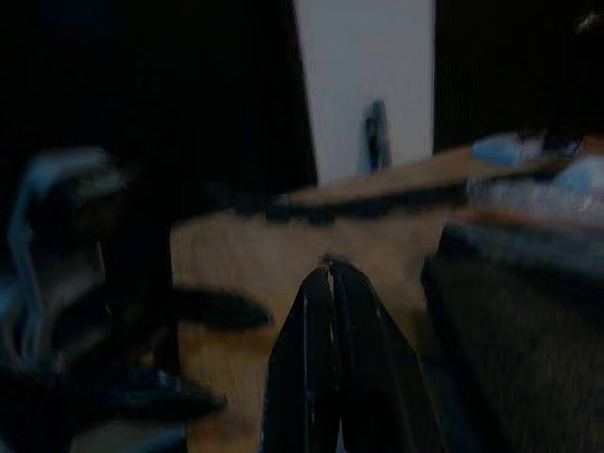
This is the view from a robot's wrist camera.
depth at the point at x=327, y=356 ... 7.0 cm.
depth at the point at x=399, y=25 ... 85.7 cm.
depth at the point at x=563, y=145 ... 53.8 cm.
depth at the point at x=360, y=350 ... 7.1 cm.
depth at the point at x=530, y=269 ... 18.9 cm.
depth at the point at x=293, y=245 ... 41.5 cm.
